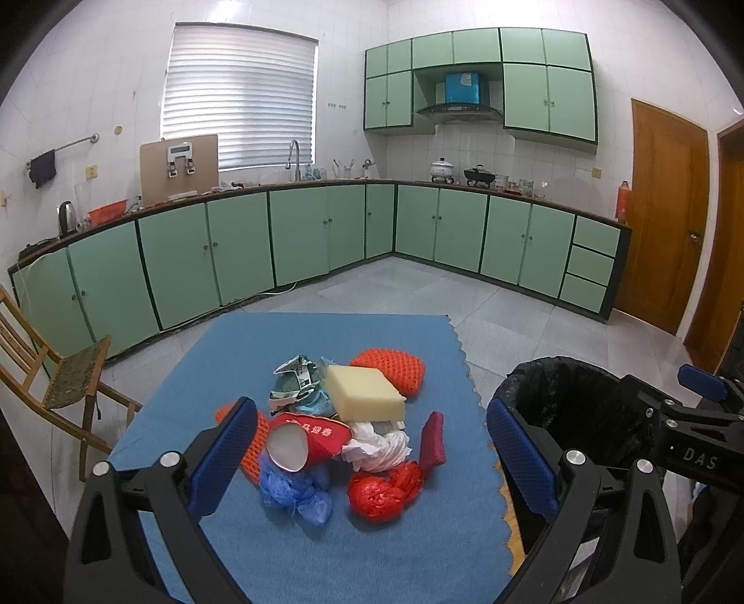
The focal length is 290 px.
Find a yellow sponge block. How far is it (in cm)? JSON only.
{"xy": [362, 395], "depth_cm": 31.8}
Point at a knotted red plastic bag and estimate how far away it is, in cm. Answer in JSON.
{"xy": [378, 500], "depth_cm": 24.1}
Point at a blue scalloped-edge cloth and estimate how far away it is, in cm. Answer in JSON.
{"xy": [445, 552], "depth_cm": 20.9}
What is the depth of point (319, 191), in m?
1.919
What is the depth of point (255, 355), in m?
0.510
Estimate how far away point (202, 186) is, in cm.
144.6
